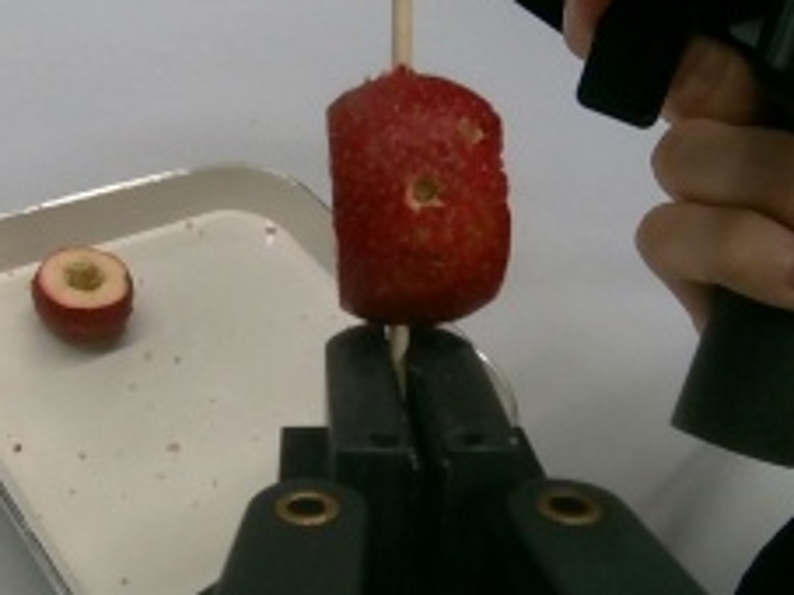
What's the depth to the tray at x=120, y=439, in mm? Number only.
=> 212
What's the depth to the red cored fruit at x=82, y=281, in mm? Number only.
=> 229
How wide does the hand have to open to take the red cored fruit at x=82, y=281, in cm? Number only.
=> 2.8
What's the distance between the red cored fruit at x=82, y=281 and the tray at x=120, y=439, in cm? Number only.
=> 5.1
